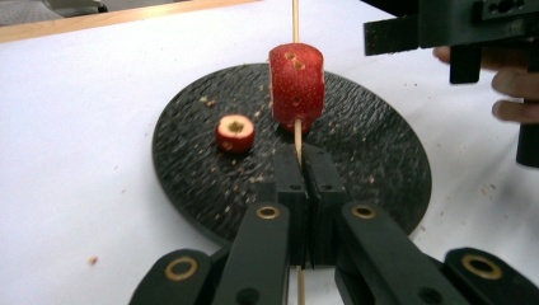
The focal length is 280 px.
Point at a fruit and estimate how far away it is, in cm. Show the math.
Pixel: (234, 130)
Edges: (216, 134), (253, 134)
Size in pixels = 253 - 216 = 37 px
True size ≈ 2.7 cm
Distance = focal length · true size / size in pixels = 280 · 2.7 / 37 = 20.4 cm
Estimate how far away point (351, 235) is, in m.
0.063
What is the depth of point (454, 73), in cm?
18.9
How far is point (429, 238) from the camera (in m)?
0.189
